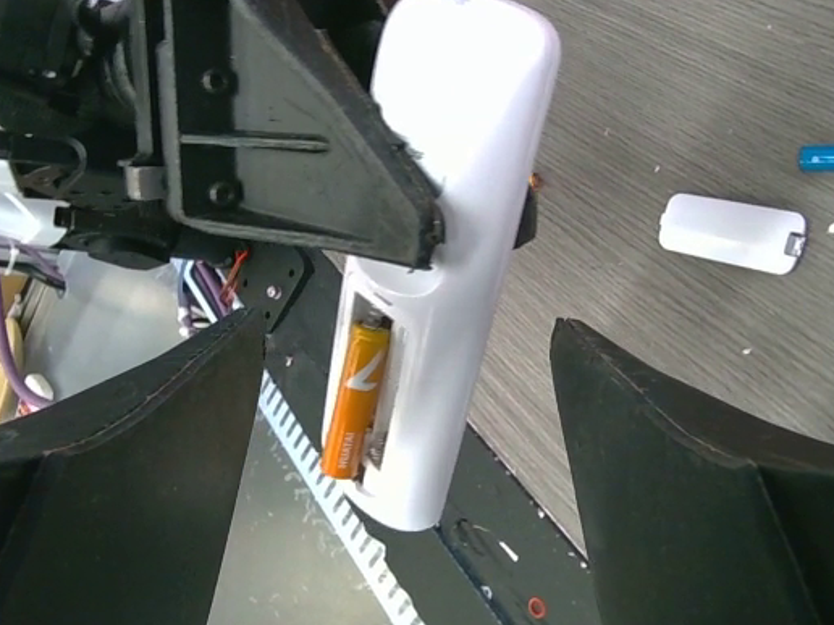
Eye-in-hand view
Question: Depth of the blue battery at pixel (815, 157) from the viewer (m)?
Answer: 0.254 m.

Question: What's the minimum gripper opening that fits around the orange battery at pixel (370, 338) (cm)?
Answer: 1.0 cm.

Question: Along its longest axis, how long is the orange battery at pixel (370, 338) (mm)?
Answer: 44 mm.

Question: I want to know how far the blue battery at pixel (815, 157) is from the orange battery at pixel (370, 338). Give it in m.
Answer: 0.206 m.

